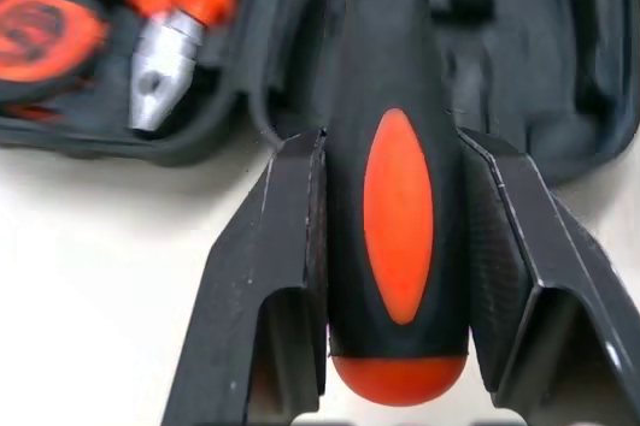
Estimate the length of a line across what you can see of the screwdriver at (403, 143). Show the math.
True span ≈ 2.2 cm
Opposite edges: (327, 144), (459, 143)
Span in the image = √((459 - 327)² + (144 - 143)²) = 132 px
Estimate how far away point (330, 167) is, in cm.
7.7
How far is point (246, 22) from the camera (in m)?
0.20
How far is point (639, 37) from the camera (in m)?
0.20
